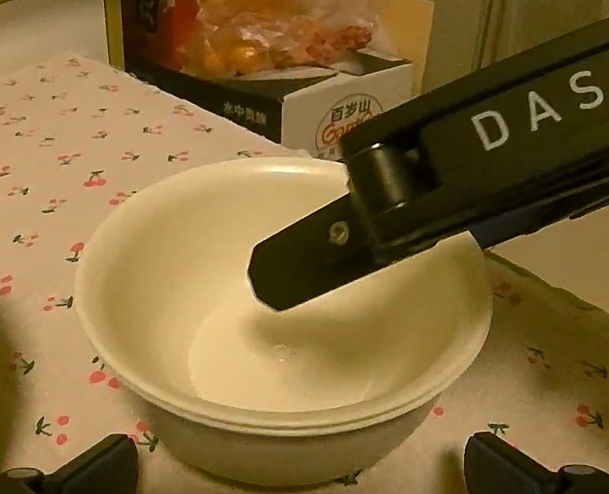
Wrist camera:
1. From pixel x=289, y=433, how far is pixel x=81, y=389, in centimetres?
about 9.7 centimetres
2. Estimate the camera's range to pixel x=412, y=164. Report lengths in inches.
about 3.7 inches
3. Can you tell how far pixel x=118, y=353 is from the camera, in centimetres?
about 12.9 centimetres
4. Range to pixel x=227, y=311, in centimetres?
about 19.2 centimetres
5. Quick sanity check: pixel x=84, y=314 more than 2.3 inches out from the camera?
yes
